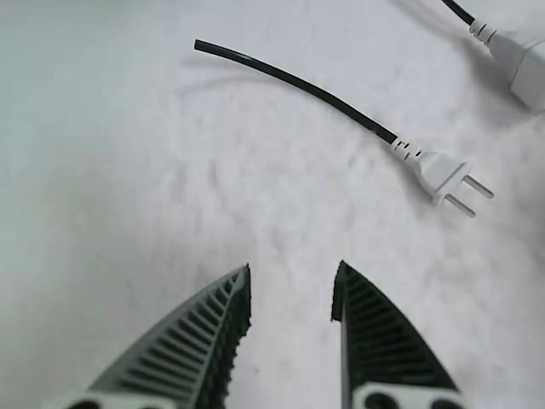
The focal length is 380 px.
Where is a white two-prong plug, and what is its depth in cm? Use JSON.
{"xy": [439, 174], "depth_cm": 18.5}
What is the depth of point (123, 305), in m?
0.198
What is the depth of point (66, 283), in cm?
20.6
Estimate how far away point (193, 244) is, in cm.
20.3
